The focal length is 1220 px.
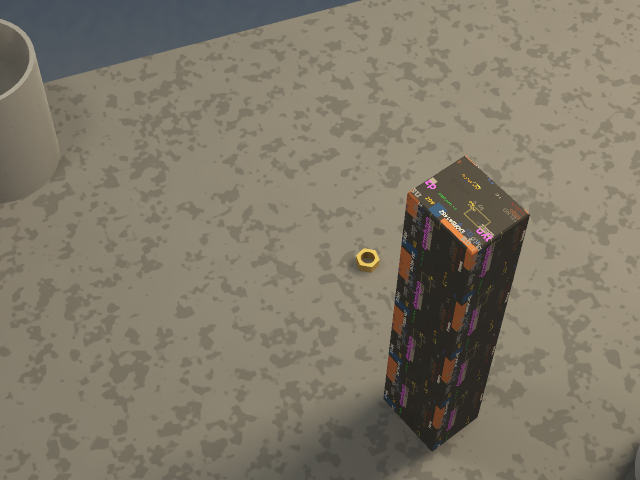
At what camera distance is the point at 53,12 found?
2175 mm

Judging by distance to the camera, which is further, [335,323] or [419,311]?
[335,323]

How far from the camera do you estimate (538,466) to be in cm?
68.8

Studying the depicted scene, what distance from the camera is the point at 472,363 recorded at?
631 millimetres

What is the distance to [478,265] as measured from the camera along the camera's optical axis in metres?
0.542

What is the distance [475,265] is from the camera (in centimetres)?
54.0

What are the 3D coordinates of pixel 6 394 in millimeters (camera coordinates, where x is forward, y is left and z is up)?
(709, 182, -89)

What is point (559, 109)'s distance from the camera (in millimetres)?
839

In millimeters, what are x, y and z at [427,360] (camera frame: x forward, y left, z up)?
(628, -55, -62)

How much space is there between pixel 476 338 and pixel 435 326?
2.4cm

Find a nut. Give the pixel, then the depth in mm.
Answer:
(370, 255), 764 mm

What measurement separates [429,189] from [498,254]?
0.043m

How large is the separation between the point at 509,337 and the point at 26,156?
31.8 cm

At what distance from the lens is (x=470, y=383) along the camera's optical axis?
651 mm

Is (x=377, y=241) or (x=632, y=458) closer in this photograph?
(x=632, y=458)

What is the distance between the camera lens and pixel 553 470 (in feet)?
2.252

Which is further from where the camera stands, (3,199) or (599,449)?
(3,199)

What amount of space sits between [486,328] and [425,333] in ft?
0.100
